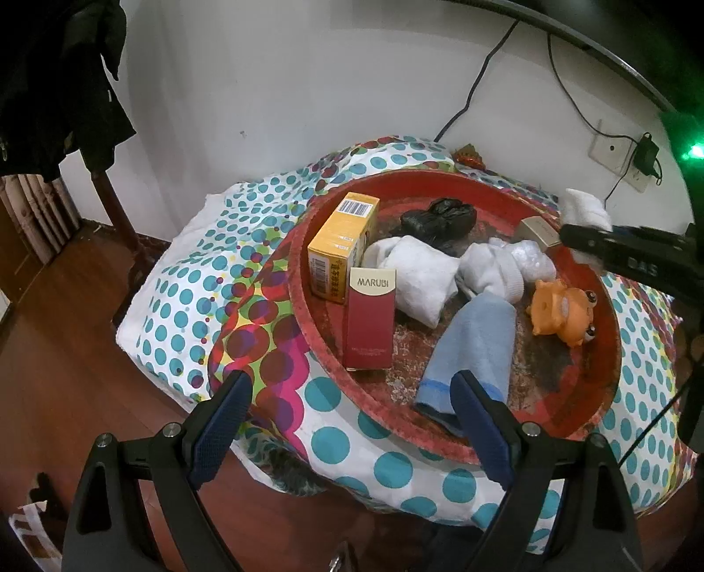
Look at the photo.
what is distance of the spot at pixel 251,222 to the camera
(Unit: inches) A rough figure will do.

20 in

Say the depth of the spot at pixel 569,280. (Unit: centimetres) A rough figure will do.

25 cm

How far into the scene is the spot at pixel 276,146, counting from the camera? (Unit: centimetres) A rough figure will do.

54 cm

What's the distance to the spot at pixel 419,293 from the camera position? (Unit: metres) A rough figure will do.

0.18 m

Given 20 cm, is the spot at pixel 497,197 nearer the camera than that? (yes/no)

no

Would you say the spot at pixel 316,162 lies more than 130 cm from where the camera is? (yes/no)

no

